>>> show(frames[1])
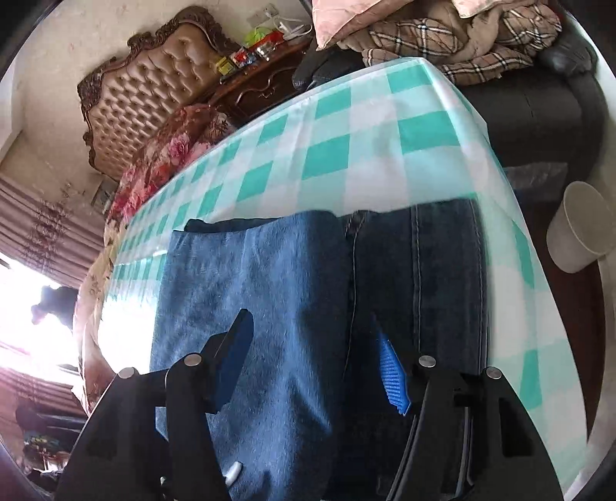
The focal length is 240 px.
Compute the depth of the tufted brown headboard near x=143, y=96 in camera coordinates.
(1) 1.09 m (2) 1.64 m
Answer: (1)
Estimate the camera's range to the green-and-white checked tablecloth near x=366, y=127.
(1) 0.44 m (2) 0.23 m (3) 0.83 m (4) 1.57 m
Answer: (2)
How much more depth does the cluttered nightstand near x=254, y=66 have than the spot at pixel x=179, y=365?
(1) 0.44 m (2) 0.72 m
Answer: (2)
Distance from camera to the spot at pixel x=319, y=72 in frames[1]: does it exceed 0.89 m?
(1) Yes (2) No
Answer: (2)
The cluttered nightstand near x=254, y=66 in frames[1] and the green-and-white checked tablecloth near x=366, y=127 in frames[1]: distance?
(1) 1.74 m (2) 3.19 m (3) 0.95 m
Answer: (3)
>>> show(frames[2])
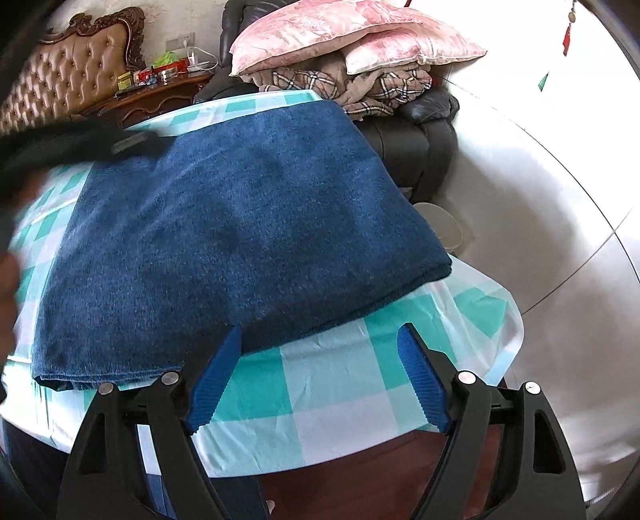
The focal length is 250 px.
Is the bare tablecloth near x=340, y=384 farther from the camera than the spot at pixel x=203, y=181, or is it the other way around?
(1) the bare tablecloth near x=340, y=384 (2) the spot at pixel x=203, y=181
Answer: (2)
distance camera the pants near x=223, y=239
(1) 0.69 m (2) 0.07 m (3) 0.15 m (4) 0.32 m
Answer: (3)
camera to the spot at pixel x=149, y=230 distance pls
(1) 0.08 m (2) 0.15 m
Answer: (2)
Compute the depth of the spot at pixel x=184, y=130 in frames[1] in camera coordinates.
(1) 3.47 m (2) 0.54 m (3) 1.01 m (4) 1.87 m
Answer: (3)
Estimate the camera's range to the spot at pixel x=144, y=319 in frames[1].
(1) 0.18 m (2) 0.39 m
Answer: (2)
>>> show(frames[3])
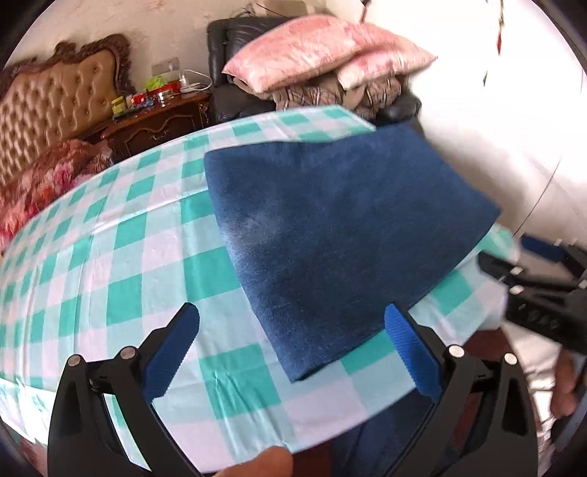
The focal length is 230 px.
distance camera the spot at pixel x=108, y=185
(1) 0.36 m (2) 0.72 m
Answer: (1)
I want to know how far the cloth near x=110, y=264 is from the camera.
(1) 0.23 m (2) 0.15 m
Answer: (1)
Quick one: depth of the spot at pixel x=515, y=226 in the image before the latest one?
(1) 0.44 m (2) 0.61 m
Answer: (2)
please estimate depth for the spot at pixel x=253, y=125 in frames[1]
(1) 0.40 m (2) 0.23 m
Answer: (1)
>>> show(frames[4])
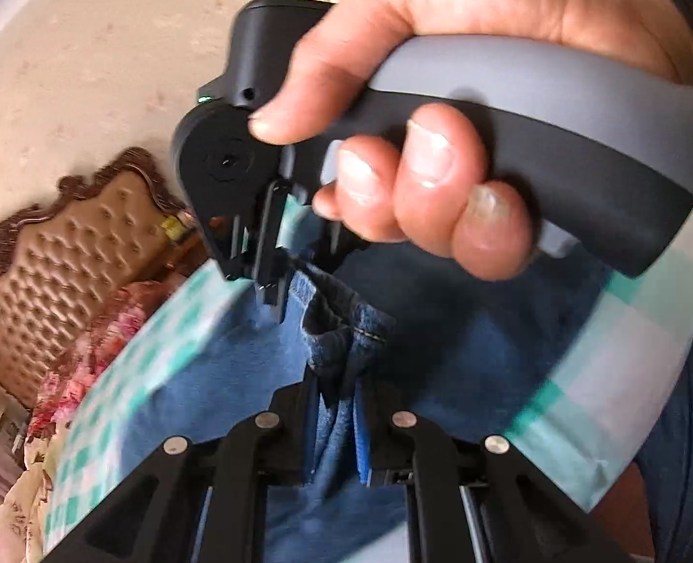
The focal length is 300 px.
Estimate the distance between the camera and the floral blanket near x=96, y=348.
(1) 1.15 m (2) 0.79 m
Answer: (2)
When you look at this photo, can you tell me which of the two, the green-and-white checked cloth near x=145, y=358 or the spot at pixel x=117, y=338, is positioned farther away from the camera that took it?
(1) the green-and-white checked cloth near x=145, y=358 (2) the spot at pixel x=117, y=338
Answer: (2)
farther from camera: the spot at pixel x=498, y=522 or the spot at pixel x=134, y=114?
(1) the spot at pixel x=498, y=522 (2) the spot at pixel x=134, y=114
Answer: (2)
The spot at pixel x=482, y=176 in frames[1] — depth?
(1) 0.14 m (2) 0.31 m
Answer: (1)
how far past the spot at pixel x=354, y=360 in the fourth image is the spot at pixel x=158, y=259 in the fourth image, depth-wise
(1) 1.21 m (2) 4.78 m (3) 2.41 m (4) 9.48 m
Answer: (1)
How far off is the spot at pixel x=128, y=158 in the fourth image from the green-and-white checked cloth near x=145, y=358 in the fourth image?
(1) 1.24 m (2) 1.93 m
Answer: (1)
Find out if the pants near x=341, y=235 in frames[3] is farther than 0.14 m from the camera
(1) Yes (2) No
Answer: (1)
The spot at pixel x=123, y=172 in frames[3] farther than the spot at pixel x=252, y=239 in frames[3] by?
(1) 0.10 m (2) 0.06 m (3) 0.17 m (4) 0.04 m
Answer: (3)
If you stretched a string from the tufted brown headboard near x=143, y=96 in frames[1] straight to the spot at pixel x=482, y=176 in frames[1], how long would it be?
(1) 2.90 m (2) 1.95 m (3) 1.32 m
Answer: (2)
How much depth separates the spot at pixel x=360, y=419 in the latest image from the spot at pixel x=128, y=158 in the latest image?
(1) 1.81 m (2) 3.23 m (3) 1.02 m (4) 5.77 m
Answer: (3)
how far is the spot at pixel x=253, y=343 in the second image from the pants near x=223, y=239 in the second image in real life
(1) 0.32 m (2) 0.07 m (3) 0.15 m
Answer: (2)
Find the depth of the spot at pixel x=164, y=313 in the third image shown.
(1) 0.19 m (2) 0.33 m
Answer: (1)
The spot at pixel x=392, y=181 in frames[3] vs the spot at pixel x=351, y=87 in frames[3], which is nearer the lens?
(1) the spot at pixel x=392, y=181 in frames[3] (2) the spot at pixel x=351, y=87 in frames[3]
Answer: (1)
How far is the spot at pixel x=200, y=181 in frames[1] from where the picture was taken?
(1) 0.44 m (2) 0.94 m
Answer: (1)
